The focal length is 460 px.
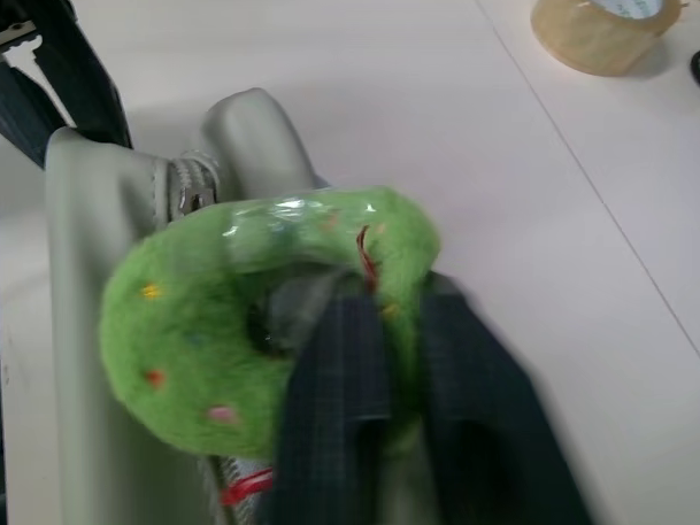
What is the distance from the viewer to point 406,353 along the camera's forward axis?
79mm

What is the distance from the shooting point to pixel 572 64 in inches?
15.37

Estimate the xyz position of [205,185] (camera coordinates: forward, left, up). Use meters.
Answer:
(0.120, 0.038, 0.020)

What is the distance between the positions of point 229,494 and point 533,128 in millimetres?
346

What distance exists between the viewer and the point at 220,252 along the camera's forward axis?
0.303ft

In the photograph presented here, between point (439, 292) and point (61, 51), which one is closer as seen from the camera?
point (439, 292)

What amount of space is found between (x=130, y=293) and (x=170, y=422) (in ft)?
0.079

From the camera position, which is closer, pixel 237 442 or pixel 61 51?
pixel 237 442

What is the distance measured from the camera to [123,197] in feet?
0.364

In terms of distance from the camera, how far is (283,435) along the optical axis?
0.061 metres

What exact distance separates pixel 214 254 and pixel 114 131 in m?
0.088

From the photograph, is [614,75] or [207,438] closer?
[207,438]

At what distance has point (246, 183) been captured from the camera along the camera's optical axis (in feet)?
0.430

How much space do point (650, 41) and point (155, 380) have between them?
46.9 centimetres

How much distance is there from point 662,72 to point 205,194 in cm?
45.1

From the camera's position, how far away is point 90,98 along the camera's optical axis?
14.2 cm

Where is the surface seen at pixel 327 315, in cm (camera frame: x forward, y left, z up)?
(8.1, 0.4, -0.9)

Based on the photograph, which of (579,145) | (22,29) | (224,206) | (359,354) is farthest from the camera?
(579,145)

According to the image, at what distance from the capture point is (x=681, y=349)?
0.941 ft

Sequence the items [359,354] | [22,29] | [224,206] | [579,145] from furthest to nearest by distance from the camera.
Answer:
[579,145]
[22,29]
[224,206]
[359,354]

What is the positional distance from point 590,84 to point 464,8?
0.425ft

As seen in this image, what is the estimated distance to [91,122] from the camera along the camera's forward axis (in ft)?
0.479

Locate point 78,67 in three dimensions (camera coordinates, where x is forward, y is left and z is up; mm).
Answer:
(138, 85, 61)
